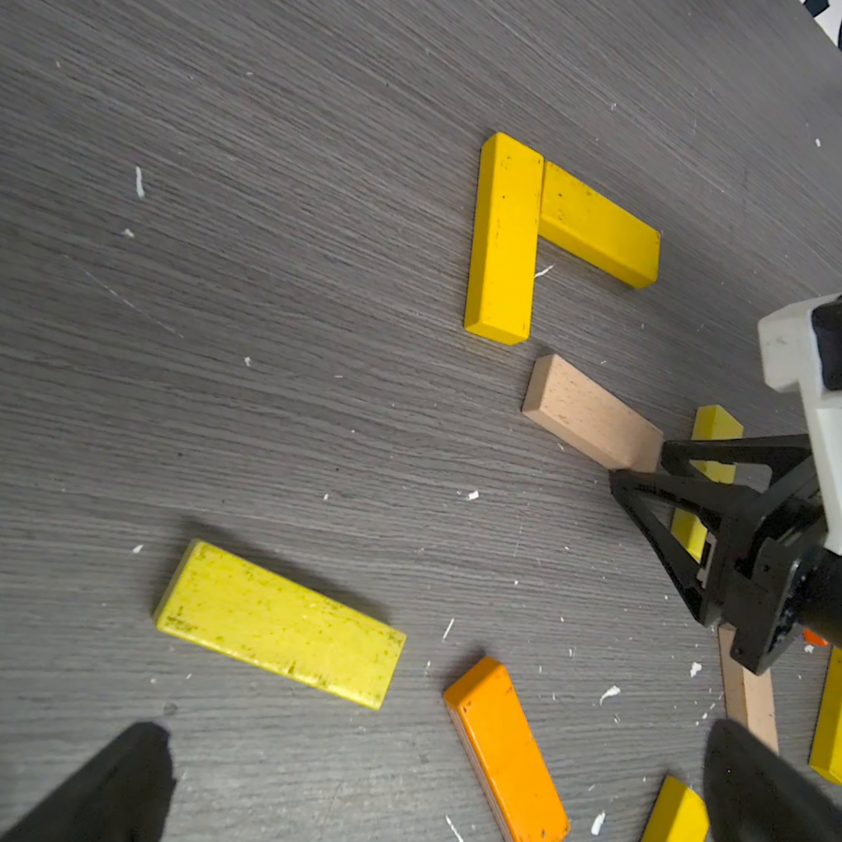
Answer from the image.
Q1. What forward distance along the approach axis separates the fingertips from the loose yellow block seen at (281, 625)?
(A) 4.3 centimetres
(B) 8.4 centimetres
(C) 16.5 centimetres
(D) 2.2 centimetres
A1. (B) 8.4 centimetres

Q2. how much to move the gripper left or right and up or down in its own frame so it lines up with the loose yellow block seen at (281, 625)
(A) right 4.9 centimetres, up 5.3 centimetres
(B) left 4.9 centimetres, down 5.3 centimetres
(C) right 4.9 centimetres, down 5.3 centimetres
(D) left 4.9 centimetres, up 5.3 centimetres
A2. (B) left 4.9 centimetres, down 5.3 centimetres

